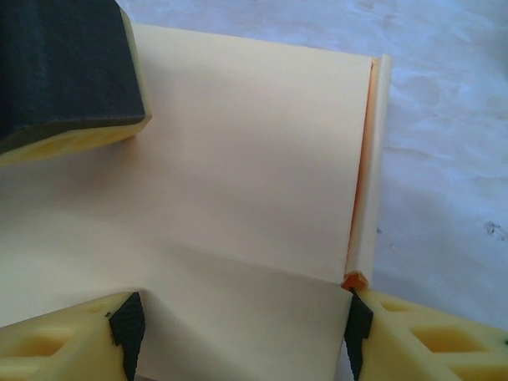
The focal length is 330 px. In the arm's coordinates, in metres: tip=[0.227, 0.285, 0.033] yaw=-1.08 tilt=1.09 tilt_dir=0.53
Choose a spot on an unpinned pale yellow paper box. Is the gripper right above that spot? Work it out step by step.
Unpinned pale yellow paper box: at (234, 213)
Going straight down, the gripper lands at: (243, 308)
Gap right in the image ≈ -0.002 m
Gap up in the image ≈ 0.026 m
Image right, in the arm's axes = (cos(yaw), sin(yaw)) = (cos(-1.08), sin(-1.08)) = (0.471, -0.882)
Image up, in the arm's axes = (-sin(yaw), cos(yaw)) = (0.882, 0.471)
Move = gap right × image right + gap up × image up = -0.002 × (0.471, -0.882) + 0.026 × (0.882, 0.471) = (0.022, 0.014) m
Goal = tip + move = (0.227, 0.285) + (0.022, 0.014) = (0.249, 0.299) m
Length of the move = √(0.022² + 0.014²) = 0.026 m
Lined up (within 0.02 m)? 0.026 ≥ 0.02, so no
